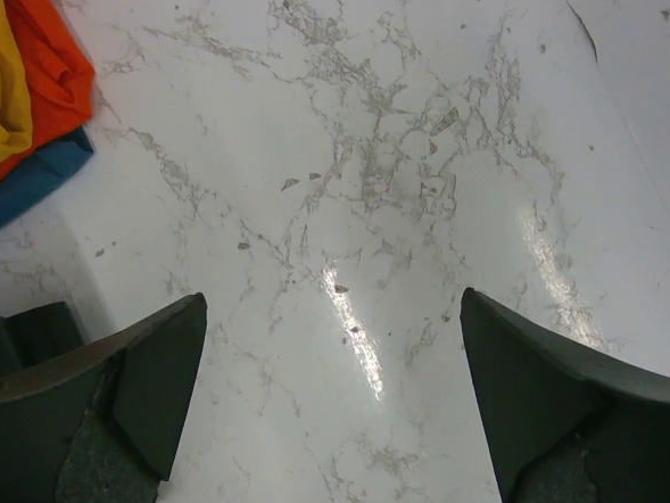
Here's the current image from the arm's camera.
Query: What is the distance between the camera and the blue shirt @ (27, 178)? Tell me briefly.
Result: From the lens, the blue shirt @ (27, 178) is about 0.350 m away.
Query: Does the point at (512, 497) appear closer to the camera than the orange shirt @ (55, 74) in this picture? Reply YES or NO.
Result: YES.
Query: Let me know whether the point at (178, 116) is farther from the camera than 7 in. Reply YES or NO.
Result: YES.
